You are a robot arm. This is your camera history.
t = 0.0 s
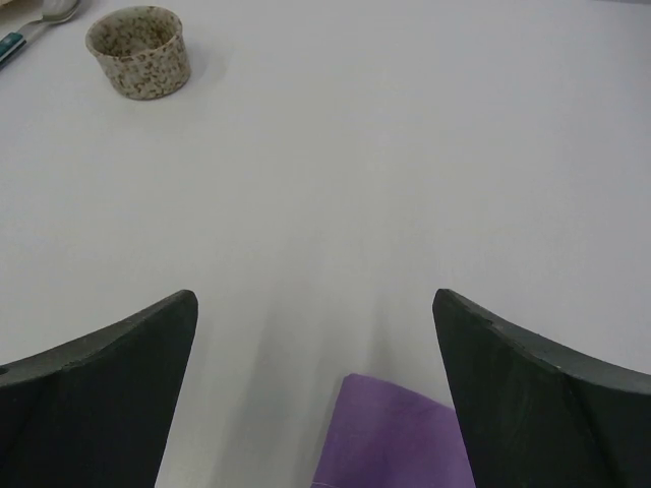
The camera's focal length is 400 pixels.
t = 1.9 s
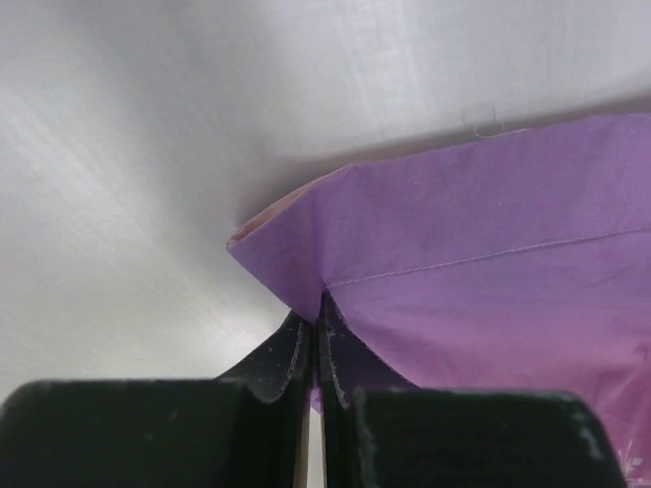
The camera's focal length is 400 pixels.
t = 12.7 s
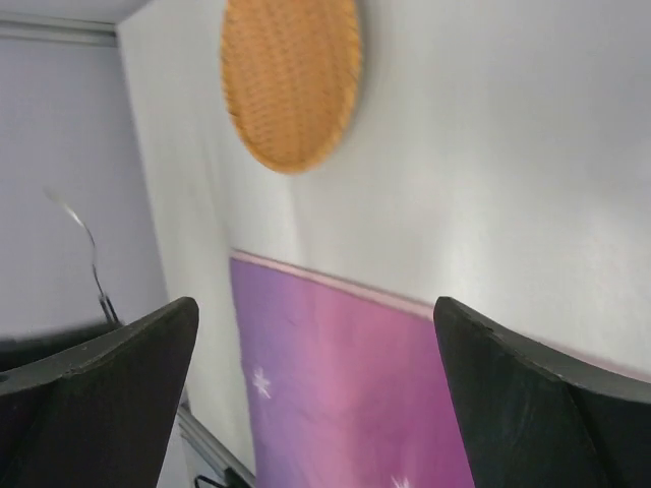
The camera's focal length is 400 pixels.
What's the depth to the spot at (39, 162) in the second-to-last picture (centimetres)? 9.8
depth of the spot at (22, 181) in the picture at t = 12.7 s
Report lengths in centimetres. 60.7
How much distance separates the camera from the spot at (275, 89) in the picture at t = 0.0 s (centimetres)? 33.6
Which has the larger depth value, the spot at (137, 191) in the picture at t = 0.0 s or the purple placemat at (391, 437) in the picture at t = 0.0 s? spot at (137, 191) in the picture at t = 0.0 s
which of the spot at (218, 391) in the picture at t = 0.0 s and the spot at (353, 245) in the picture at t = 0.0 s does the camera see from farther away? spot at (353, 245) in the picture at t = 0.0 s
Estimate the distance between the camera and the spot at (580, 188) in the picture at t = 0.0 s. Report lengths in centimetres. 27.8
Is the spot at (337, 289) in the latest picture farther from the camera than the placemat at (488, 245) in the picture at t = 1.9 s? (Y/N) Y
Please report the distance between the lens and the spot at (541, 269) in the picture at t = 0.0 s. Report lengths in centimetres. 24.3
